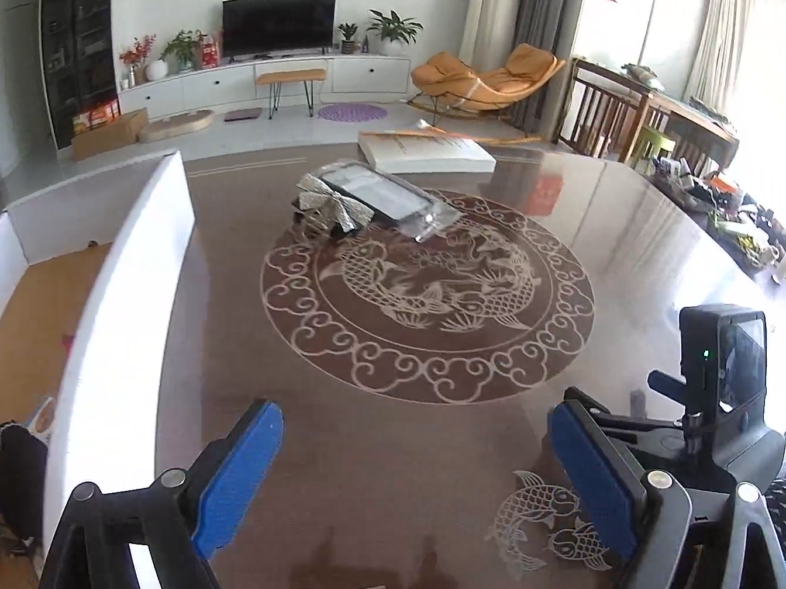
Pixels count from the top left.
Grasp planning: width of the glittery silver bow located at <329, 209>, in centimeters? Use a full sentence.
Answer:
The physical width of the glittery silver bow located at <329, 209> comes out to 4.3 cm.
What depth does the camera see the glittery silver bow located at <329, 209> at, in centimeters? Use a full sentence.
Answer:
The range from the camera to the glittery silver bow located at <329, 209> is 35.9 cm.
